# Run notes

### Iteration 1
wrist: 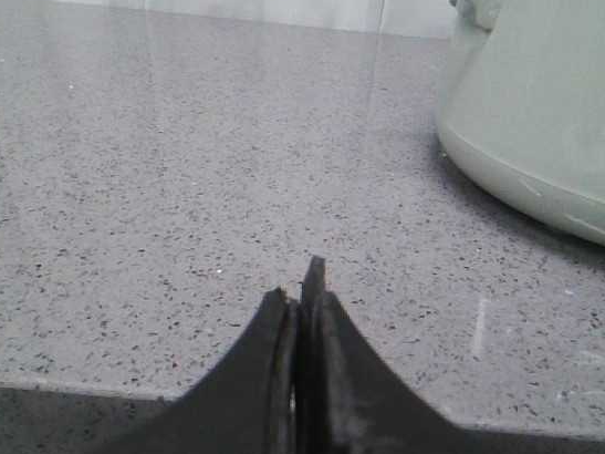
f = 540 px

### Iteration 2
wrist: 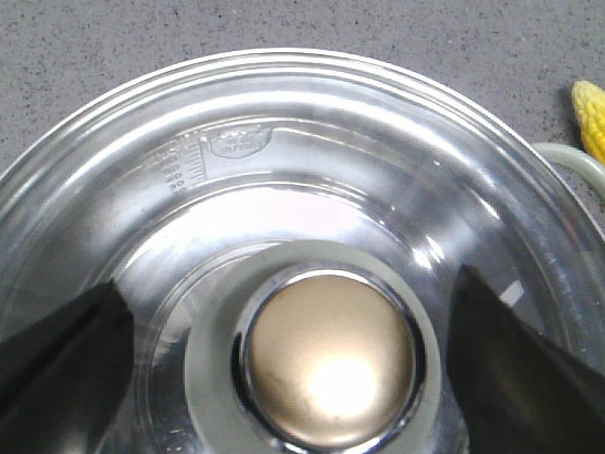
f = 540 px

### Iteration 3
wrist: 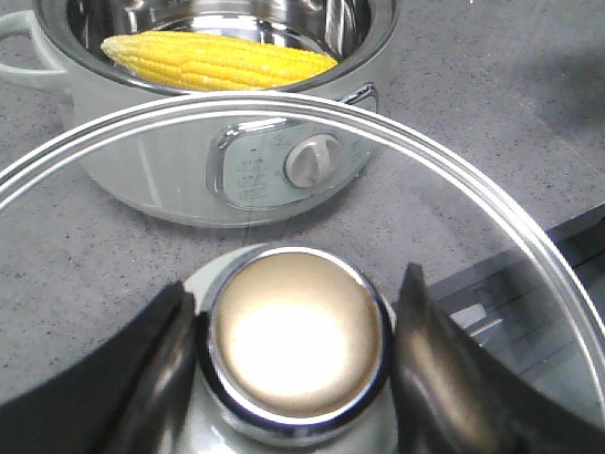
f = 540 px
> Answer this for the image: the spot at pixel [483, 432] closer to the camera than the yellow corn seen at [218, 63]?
Yes.
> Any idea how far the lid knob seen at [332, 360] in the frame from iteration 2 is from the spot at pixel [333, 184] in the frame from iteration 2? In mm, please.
Close to 151 millimeters.
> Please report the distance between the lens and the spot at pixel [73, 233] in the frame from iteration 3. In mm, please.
Its depth is about 394 millimeters.
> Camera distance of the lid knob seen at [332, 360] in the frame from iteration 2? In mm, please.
The camera is 124 millimeters from the lid knob seen at [332, 360] in the frame from iteration 2.
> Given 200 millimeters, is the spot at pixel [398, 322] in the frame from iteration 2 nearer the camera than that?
Yes.
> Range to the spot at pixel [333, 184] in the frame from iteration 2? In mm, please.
Close to 266 millimeters.
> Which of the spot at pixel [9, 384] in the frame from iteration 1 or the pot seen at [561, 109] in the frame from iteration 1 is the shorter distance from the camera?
The spot at pixel [9, 384] in the frame from iteration 1.
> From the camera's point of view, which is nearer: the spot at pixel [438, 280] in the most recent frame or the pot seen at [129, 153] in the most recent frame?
That's the pot seen at [129, 153] in the most recent frame.
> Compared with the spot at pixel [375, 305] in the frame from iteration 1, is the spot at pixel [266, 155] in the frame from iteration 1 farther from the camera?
Yes.
